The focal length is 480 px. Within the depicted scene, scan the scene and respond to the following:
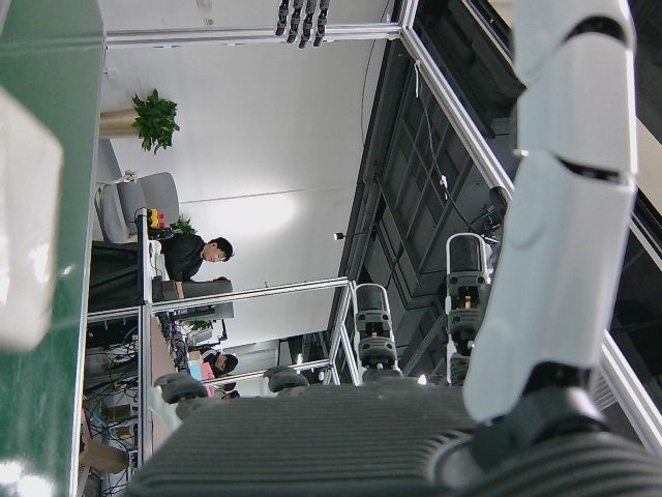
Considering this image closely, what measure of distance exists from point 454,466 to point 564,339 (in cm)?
3.7

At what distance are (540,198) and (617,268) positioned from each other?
0.075 ft

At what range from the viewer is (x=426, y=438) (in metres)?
0.102

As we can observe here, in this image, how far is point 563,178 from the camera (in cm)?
10.5

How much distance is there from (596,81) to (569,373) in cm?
6.5

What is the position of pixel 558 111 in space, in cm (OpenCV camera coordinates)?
(5.2, -3.2, 11.0)

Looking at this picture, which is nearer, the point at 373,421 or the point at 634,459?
the point at 634,459

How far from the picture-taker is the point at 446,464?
0.093 metres

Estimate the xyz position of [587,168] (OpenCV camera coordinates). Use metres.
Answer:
(0.057, -0.019, 0.107)

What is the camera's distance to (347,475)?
0.317ft

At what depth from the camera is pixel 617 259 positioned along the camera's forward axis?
0.349 ft

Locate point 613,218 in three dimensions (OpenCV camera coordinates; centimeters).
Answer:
(6.1, -0.7, 10.4)

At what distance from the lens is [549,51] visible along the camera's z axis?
0.375ft

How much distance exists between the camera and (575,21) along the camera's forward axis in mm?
110

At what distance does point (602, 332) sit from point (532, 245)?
2.4 cm

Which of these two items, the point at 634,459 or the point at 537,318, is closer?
the point at 634,459

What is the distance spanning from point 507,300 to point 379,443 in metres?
0.045

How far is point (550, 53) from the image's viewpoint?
114mm

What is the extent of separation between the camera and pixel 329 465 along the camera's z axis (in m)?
0.094

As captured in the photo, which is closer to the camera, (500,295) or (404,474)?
(404,474)

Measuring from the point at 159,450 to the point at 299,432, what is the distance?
0.095ft
